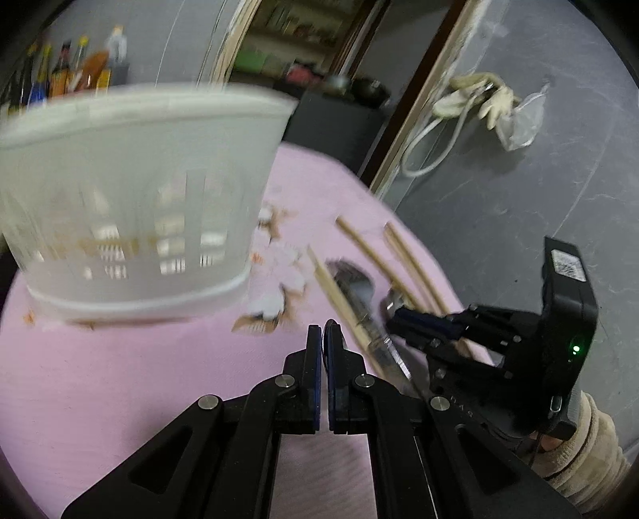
point (469, 270) distance from viewpoint ... 734 millimeters
which nearer point (450, 405) or point (360, 126) ... point (450, 405)
lens-to-point (281, 215) distance ... 269 millimeters
closer to camera (point (330, 265) vs point (226, 334)) ... point (226, 334)
